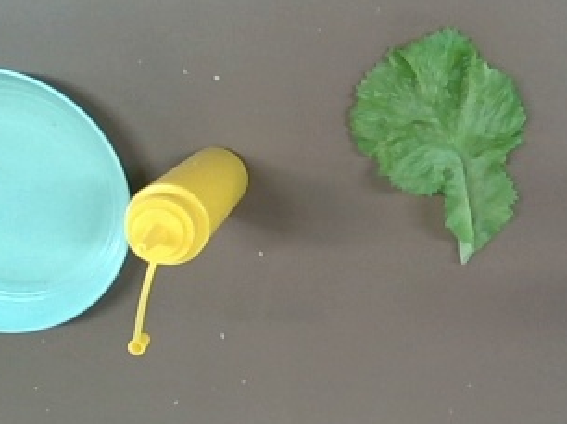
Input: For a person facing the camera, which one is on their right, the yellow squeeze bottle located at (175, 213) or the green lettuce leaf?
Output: the yellow squeeze bottle
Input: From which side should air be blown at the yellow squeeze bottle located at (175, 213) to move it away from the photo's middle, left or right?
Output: right
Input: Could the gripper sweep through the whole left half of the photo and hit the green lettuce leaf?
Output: no
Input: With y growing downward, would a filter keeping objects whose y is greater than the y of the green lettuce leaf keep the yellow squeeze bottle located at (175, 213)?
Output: yes
